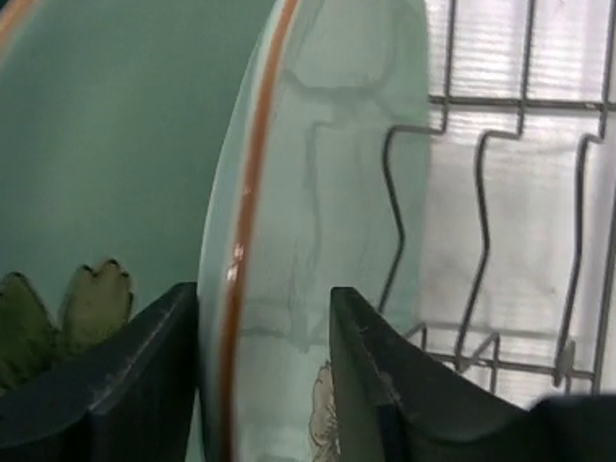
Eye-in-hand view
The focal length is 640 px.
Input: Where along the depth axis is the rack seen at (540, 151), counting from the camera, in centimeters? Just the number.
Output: 27.5
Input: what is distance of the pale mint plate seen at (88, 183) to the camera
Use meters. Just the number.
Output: 0.153
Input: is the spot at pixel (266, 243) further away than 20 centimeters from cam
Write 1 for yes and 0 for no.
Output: 0
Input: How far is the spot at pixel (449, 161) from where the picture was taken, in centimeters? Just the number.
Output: 28.3
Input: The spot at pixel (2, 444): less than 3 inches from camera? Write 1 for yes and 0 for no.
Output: 1
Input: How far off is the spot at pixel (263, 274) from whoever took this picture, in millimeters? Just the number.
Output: 128
